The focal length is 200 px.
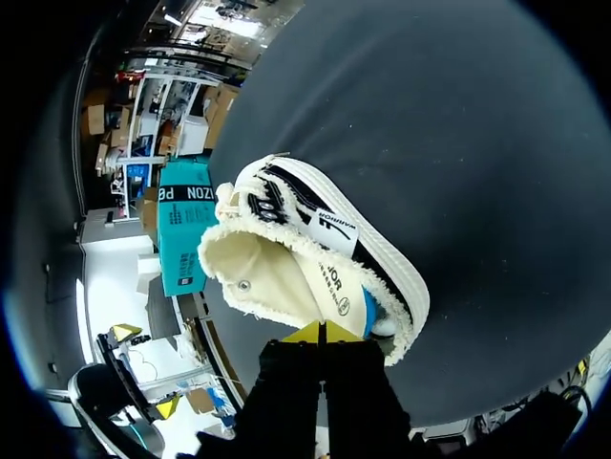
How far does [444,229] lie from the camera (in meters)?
0.128

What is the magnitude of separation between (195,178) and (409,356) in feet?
1.868

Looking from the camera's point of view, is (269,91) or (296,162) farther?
(269,91)

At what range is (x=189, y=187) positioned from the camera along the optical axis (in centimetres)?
40.8

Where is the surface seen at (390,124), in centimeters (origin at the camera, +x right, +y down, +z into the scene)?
(6.3, -10.4, 14.6)

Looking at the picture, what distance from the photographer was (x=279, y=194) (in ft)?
0.529

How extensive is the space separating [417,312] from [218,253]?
142 mm

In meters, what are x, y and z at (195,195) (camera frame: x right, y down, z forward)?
(-0.298, -0.116, 0.410)

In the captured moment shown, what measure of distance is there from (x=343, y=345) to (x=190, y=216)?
1.403 feet

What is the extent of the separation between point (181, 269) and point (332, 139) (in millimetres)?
501

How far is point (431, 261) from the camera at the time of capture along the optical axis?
0.137m

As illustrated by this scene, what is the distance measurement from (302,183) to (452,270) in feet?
0.480

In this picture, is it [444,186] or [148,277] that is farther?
[148,277]

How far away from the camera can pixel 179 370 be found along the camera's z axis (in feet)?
5.793

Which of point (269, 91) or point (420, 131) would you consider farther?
point (269, 91)

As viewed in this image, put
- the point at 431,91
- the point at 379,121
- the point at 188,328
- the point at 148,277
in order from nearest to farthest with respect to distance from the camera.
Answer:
the point at 431,91
the point at 379,121
the point at 188,328
the point at 148,277

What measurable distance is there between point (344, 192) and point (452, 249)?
111 millimetres

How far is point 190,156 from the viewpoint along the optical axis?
4.063 ft

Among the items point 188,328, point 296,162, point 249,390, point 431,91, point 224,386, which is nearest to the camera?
point 431,91

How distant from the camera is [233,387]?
0.907 metres

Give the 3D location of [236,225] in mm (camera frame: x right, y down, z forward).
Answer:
(-50, -11, 114)

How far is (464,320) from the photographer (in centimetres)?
11.7

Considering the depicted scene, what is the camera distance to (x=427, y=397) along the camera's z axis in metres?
0.133
